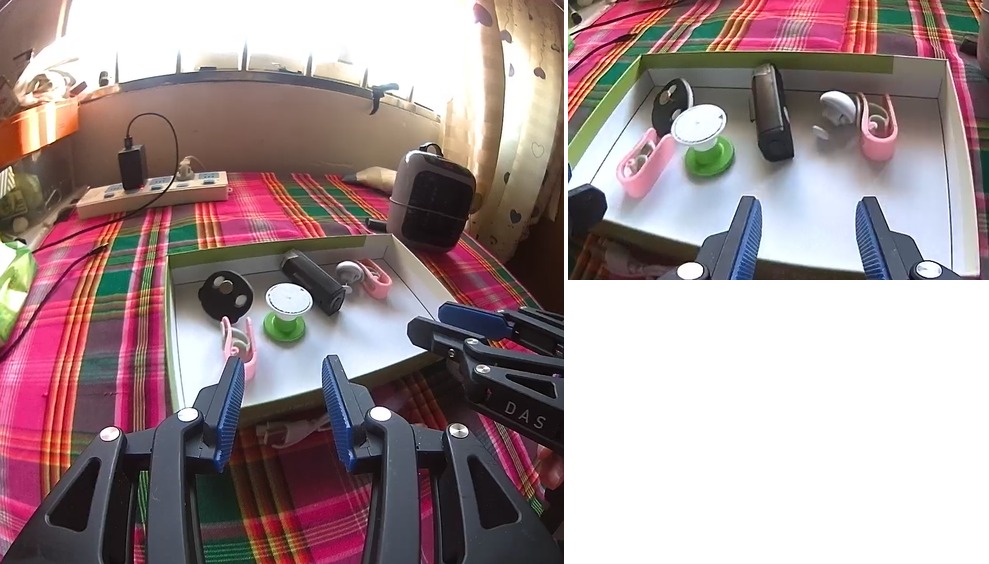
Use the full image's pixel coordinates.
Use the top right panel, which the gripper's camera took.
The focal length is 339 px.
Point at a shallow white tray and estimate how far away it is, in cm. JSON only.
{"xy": [959, 138], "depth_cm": 16.9}
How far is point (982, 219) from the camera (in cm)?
16.5
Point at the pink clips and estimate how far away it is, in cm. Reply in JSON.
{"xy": [641, 165], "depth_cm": 20.3}
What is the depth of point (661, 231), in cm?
17.8
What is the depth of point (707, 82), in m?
0.26
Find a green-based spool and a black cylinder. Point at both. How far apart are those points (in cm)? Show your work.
Green-based spool: at (704, 141), depth ≈ 18.3 cm
Black cylinder: at (772, 116), depth ≈ 19.7 cm
Gap across the image ≈ 4.0 cm
Depth gap = 19.7 − 18.3 = 1.4 cm
Straight-line distance = √(gap across the image² + depth gap²) = √(4.0² + 1.4²) = 4.2 cm
